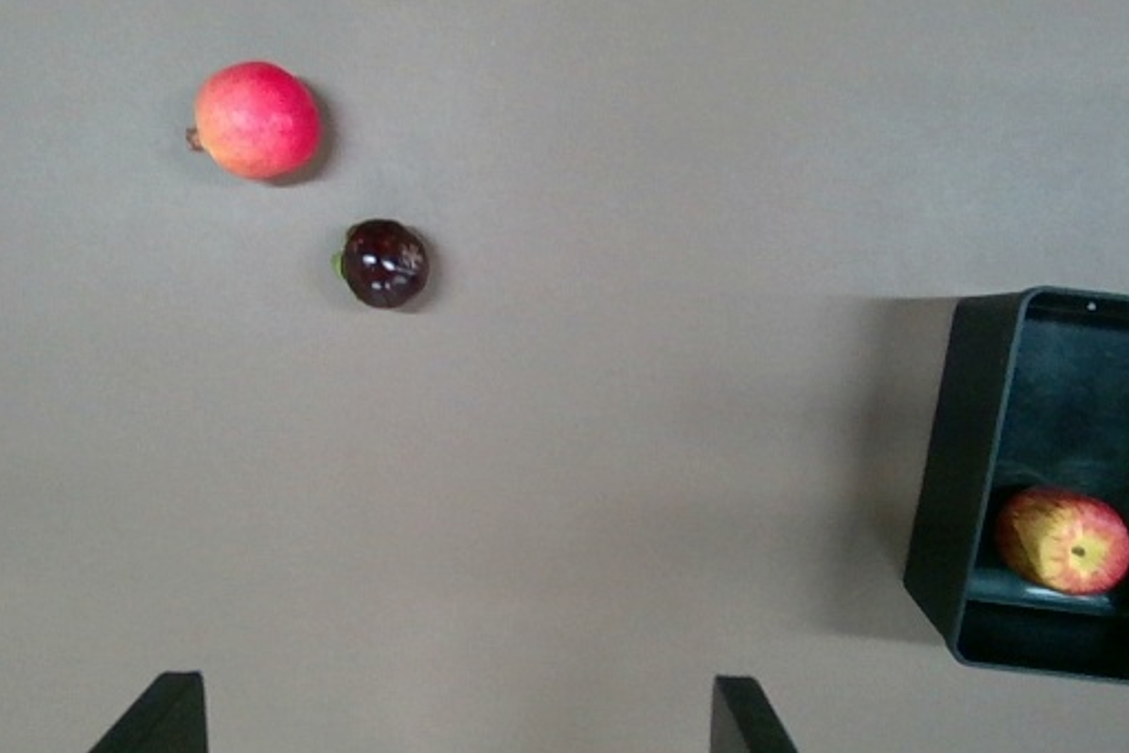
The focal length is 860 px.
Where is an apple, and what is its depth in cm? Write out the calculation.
Position in the image: (1063, 539)
Endpoints: (1048, 588), (1079, 493)
Size in the image = sqrt((1079 - 1048)**2 + (588 - 493)**2) = 100 px
Actual size ~ 6.8 cm
Distance from the camera = focal length * actual size / size in the image = 860 * 6.8 / 100 = 58.5 cm
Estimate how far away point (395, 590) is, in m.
0.659
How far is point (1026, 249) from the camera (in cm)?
59.9
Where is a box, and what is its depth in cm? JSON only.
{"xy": [1052, 395], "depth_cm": 61.2}
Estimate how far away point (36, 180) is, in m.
0.624
